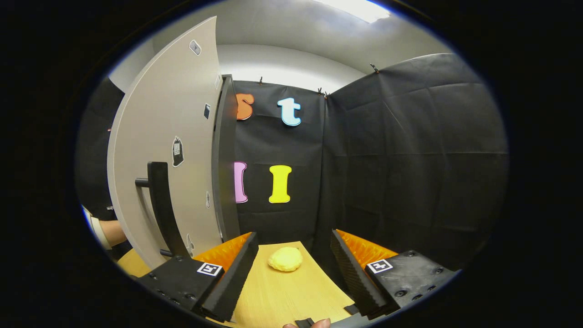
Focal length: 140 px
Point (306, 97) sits 80.2 cm from the camera.
